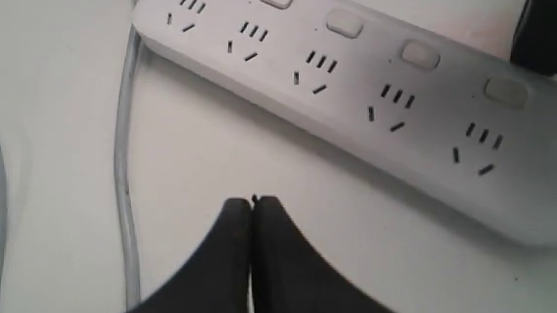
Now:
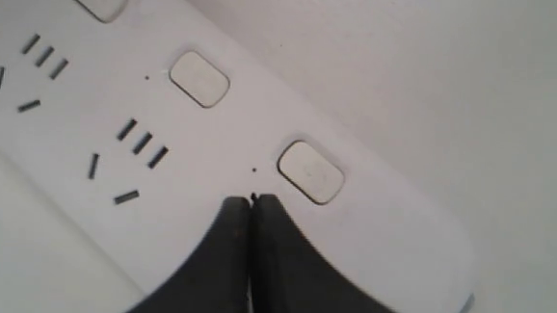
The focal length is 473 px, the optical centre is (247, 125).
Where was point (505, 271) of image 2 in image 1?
[554, 303]
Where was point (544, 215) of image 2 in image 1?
out of view
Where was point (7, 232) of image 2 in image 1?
[224, 194]
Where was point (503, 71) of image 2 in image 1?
out of view
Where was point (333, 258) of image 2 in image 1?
[445, 257]
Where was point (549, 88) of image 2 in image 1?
out of view
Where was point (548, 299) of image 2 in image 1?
out of view
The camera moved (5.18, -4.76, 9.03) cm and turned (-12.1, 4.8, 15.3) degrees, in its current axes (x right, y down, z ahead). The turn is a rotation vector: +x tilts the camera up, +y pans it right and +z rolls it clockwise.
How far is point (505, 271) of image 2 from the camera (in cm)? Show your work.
In image 1: (554, 303)
Lens distortion: small
Corrected for the turn = (554, 303) rotated by (12.1, -4.8, -15.3) degrees = (511, 118)
Shift in y = 118 - 271 = -153 px
Pixels from centre = 118 - 125 = -7 px
Depth = (focal length * move down - pixels from centre * move ahead) / shift = (473 * (-4.76) - (-7) * 9.03) / (-153) = (-2251.48 - (-63.21)) / (-153) = -2188.27 / (-153) = 14.3 cm
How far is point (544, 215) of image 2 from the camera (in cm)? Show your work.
In image 1: out of view, so can't triangulate
Estimated depth ≈ 14.5 cm
